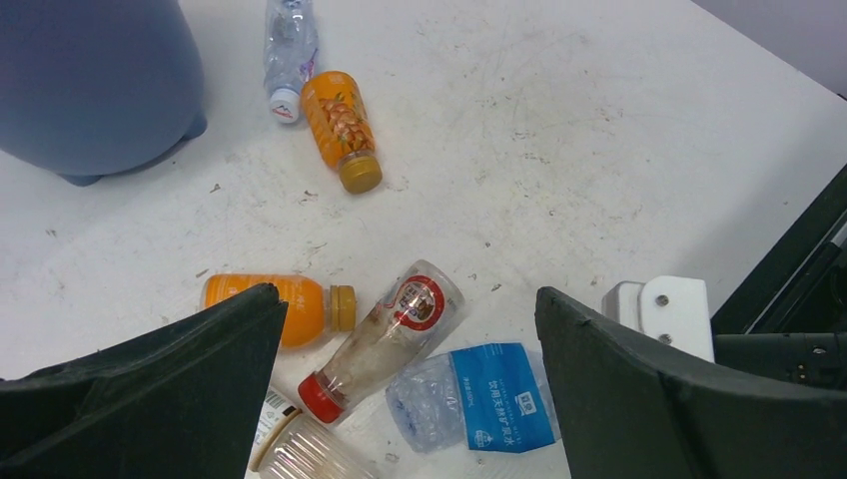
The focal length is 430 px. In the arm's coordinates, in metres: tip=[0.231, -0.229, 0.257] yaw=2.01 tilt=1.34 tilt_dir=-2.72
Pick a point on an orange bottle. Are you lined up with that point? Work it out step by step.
Orange bottle: pixel (331, 99)
Where the gripper would land if lowered vertically: (398, 383)
Offset right in the picture ≈ -0.073 m
Offset up in the picture ≈ 0.254 m
Picture right, in the arm's axes = (cos(yaw), sin(yaw)) = (cos(2.01), sin(2.01)) = (-0.425, 0.905)
Picture up, in the arm's axes = (-sin(yaw), cos(yaw)) = (-0.905, -0.425)
Move = offset right · picture right + offset up · picture up = -0.073 · (-0.425, 0.905) + 0.254 · (-0.905, -0.425) = (-0.199, -0.174) m
Target = tip + move = (0.231, -0.229) + (-0.199, -0.174) = (0.032, -0.403) m
Distance to move = √((-0.199)² + (-0.174)²) = 0.264 m
Lined up (within 0.02 m)? 0.264 ≥ 0.02, so no
